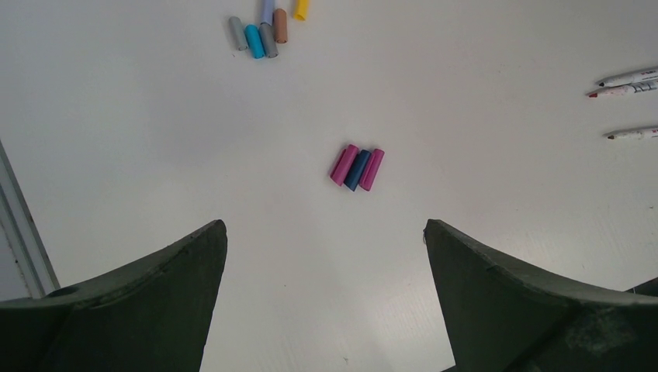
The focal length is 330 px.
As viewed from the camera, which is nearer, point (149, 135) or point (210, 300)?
point (210, 300)

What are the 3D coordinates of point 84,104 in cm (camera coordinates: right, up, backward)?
(-24.4, 8.2, -32.6)

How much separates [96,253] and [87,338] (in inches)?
12.66

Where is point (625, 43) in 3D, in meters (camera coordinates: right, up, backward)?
(0.310, 0.152, -0.348)

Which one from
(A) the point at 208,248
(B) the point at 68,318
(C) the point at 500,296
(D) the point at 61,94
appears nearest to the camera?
(B) the point at 68,318

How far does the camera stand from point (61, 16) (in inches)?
12.86

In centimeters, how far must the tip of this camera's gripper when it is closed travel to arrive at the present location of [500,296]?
7.9

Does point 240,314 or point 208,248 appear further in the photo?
point 240,314

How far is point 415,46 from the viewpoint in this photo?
1.115ft

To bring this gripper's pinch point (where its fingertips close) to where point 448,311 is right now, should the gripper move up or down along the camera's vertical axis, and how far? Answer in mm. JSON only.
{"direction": "down", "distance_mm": 28}

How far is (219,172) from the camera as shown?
1.085ft

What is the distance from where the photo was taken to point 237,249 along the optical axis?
33.0 cm

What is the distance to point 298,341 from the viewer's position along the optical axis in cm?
33.1

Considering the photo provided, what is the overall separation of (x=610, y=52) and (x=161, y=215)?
491 mm

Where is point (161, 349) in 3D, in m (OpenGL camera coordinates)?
(-0.046, -0.044, -0.090)

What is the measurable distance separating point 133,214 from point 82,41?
179 mm

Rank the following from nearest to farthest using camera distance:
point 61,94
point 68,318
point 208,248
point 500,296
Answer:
point 68,318, point 500,296, point 208,248, point 61,94

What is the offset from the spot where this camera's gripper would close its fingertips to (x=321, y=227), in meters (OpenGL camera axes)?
(-0.008, -0.022, -0.184)

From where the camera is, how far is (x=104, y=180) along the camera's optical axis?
32.6 cm

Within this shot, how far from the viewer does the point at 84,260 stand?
32.4 cm

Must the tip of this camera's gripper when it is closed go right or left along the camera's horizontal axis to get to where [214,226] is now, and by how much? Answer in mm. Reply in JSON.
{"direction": "left", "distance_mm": 45}

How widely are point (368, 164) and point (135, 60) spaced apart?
9.98 inches

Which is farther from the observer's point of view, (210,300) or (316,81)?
(316,81)

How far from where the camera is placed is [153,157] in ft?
1.077

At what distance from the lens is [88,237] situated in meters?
0.325

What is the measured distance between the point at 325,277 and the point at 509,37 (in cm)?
31.2

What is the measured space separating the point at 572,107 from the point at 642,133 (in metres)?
0.073
